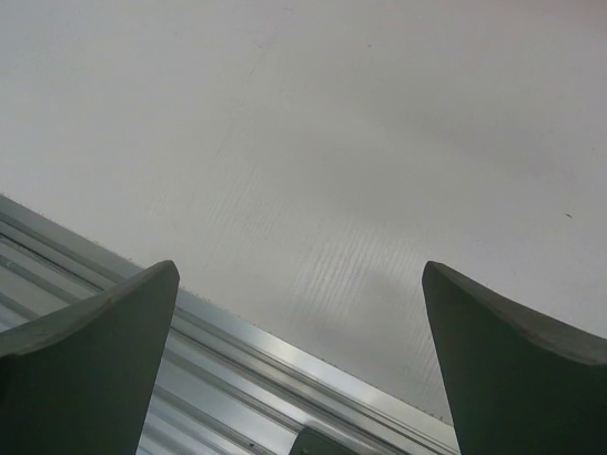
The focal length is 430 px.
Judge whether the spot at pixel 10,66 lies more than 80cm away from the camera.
No.

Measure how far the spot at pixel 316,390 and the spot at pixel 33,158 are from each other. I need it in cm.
Around 33.8cm.

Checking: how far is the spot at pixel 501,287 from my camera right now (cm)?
Around 32.9cm.

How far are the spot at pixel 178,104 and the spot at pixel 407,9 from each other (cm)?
Around 22.2cm.

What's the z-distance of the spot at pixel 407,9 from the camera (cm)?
Around 37.7cm.

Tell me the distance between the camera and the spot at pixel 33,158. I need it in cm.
Around 40.8cm.

